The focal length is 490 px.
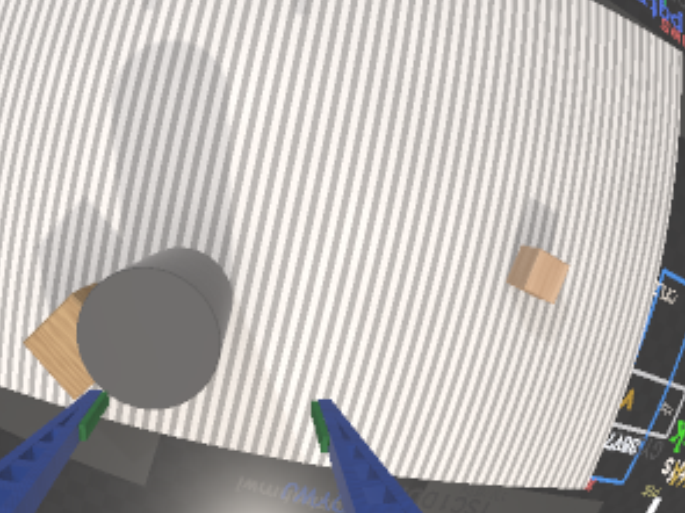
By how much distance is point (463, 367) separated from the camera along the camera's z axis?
0.923ft

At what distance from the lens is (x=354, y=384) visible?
27.1 centimetres

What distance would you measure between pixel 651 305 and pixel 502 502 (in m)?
0.168

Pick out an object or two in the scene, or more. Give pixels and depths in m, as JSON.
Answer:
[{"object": "block", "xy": [61, 344], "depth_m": 0.204}, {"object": "cylinder", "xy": [156, 328], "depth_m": 0.169}, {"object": "cube", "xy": [537, 272], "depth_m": 0.257}]

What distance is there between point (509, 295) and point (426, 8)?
0.561ft

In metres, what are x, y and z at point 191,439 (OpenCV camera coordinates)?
(-0.083, 0.106, 0.259)

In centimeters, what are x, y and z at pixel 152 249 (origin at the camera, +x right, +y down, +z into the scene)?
(-9.9, -0.4, 24.5)

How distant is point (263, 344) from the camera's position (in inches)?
10.24

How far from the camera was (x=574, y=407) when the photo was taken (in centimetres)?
30.0

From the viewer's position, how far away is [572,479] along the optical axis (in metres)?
0.308

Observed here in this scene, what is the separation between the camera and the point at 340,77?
0.827 ft

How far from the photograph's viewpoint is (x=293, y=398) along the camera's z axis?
0.266 metres

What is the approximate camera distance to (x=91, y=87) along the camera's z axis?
230 mm
